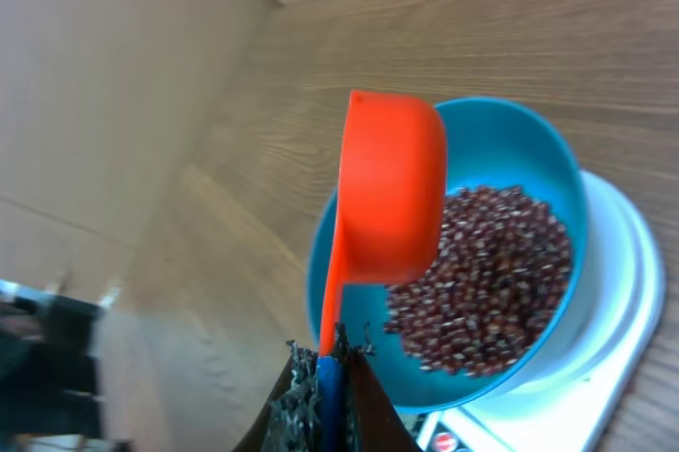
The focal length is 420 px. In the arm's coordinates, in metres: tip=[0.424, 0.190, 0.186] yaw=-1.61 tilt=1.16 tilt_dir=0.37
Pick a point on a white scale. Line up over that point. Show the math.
White scale: pixel (549, 415)
Spot straight below the gripper: (575, 431)
Gap right in the picture ≈ -0.010 m
Gap up in the picture ≈ 0.009 m
Picture right, in the arm's axes = (cos(yaw), sin(yaw)) = (cos(-1.61), sin(-1.61)) = (-0.039, -0.999)
Picture up, in the arm's axes = (-sin(yaw), cos(yaw)) = (0.999, -0.039)
Move = gap right × picture right + gap up × picture up = -0.010 × (-0.039, -0.999) + 0.009 × (0.999, -0.039) = (0.009, 0.010) m
Goal = tip + move = (0.424, 0.190) + (0.009, 0.010) = (0.433, 0.200) m
Length of the move = √(0.009² + 0.010²) = 0.013 m
Lined up before moving (within 0.02 m)? 0.013 < 0.02, so yes
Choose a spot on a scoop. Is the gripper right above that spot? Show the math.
Scoop: pixel (392, 151)
Spot straight below the gripper: (575, 431)
Gap right in the picture ≈ 0.019 m, ignoring height (the point only appears left of the landing spot because of the viewpoint)
Gap up in the picture ≈ 0.057 m
Picture right, in the arm's axes = (cos(yaw), sin(yaw)) = (cos(-1.61), sin(-1.61)) = (-0.039, -0.999)
Picture up, in the arm's axes = (-sin(yaw), cos(yaw)) = (0.999, -0.039)
Move = gap right × picture right + gap up × picture up = 0.019 × (-0.039, -0.999) + 0.057 × (0.999, -0.039) = (0.056, -0.021) m
Goal = tip + move = (0.424, 0.190) + (0.056, -0.021) = (0.480, 0.169) m
Length of the move = √(0.056² + (-0.021)²) = 0.060 m
Lined up (within 0.02 m)? 0.060 ≥ 0.02, so no
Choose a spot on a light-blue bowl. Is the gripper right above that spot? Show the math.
Light-blue bowl: pixel (509, 151)
Spot straight below the gripper: (575, 431)
Gap right in the picture ≈ 0.016 m, ignoring height (the point only appears left of the landing spot because of the viewpoint)
Gap up in the picture ≈ 0.144 m
Picture right, in the arm's axes = (cos(yaw), sin(yaw)) = (cos(-1.61), sin(-1.61)) = (-0.039, -0.999)
Picture up, in the arm's axes = (-sin(yaw), cos(yaw)) = (0.999, -0.039)
Move = gap right × picture right + gap up × picture up = 0.016 × (-0.039, -0.999) + 0.144 × (0.999, -0.039) = (0.143, -0.022) m
Goal = tip + move = (0.424, 0.190) + (0.143, -0.022) = (0.567, 0.168) m
Length of the move = √(0.143² + (-0.022)²) = 0.145 m
Lined up (within 0.02 m)? 0.145 ≥ 0.02, so no
